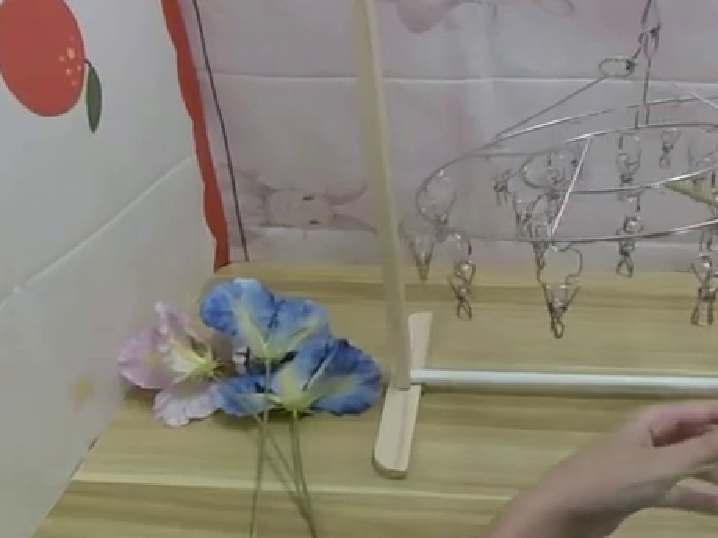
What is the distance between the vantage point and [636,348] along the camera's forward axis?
27.83 inches

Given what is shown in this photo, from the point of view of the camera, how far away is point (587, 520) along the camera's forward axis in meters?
0.375

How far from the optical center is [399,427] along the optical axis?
0.641m

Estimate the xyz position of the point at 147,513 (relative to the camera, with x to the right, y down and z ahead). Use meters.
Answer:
(-0.157, 0.206, 0.607)

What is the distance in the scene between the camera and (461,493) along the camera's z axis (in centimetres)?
58.2

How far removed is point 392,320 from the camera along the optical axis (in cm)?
63.4

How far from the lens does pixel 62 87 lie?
59.9 centimetres

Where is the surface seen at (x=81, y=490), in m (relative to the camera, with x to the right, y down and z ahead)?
(-0.215, 0.194, 0.641)

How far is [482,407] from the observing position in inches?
25.78

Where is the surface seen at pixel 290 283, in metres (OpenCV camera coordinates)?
(-0.079, 0.019, 0.927)

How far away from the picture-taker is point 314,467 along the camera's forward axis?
61.9 cm

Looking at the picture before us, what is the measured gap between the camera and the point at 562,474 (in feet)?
1.249
